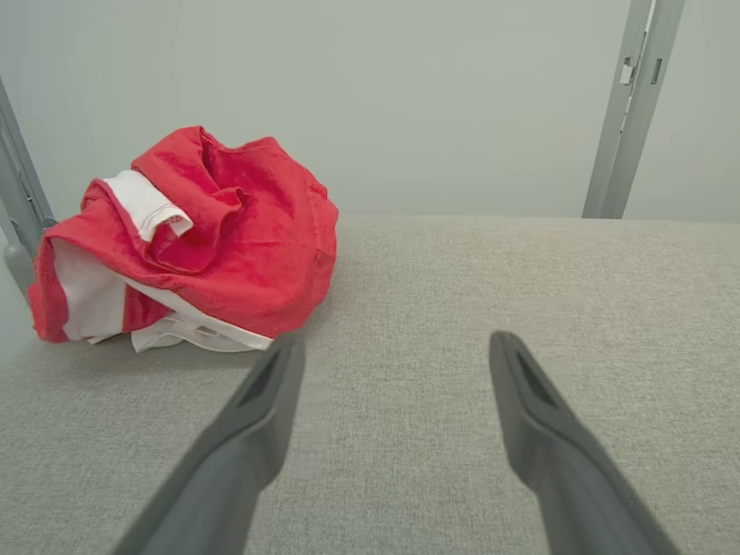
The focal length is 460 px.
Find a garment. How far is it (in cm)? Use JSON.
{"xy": [191, 258], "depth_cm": 28.0}
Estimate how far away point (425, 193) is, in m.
0.802
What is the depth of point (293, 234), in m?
0.301
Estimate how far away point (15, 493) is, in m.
0.232
